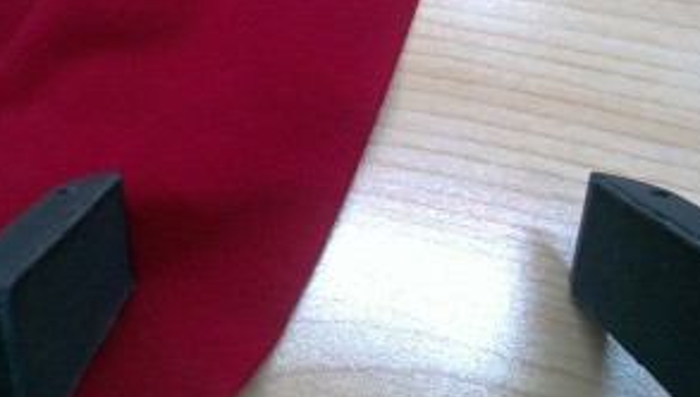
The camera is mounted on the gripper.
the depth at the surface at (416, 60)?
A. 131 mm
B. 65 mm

A.

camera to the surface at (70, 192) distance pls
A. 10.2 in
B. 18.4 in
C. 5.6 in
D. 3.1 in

D.

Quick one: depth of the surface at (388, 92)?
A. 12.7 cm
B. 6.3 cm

A.

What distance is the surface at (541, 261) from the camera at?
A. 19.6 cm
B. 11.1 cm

B.

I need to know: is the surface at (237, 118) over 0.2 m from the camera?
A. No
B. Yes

A.

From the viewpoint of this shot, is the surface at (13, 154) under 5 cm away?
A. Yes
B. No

B.

